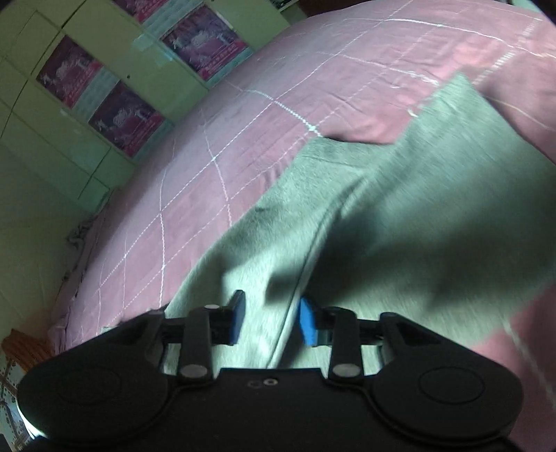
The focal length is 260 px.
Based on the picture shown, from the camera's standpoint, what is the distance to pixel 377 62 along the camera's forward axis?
290 mm

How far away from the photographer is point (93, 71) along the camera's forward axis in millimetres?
1185

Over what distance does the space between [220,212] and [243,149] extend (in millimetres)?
126

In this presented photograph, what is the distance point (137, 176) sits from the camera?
1.099 m

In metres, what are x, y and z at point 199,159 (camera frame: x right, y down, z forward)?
(-0.151, -0.159, 0.524)

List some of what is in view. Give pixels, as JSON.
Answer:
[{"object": "pants", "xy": [399, 216]}]

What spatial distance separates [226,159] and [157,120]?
5.011 feet

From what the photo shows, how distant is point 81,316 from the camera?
2.027 feet

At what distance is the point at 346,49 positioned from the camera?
1.222ft

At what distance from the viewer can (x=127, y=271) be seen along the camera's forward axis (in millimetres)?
493

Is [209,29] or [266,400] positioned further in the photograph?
[209,29]

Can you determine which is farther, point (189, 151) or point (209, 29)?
point (209, 29)

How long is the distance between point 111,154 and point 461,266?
6.795 ft

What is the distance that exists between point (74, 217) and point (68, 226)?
0.519 feet

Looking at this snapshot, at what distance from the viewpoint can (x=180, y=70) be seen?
1421mm

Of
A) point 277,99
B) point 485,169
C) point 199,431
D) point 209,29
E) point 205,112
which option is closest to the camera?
point 199,431

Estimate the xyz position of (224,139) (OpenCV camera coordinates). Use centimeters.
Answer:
(-9.1, -18.8, 48.8)

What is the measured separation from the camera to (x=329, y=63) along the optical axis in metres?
0.384
